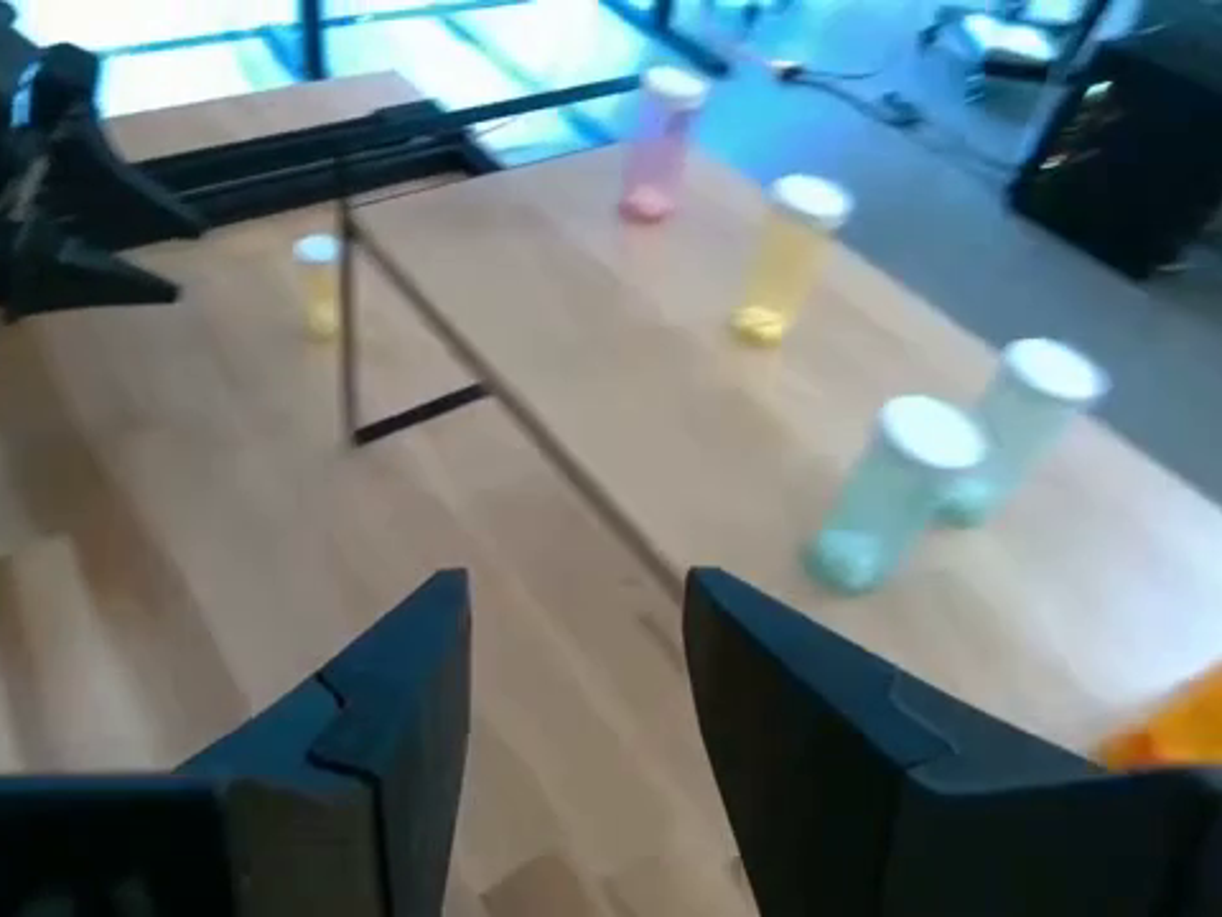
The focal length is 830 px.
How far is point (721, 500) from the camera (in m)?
0.272
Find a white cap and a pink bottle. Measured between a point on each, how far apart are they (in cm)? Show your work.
White cap: at (930, 429), depth: about 21.5 cm
Pink bottle: at (675, 90), depth: about 33.7 cm
Difference in the image plane: about 14.9 cm
Depth difference = 33.7 - 21.5 = 12.2 cm
Distance = sqrt(difference in the image plane^2 + depth difference^2) = sqrt(14.9^2 + 12.2^2) = 19.3 cm
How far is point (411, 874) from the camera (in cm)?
7.0
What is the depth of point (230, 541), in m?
0.412
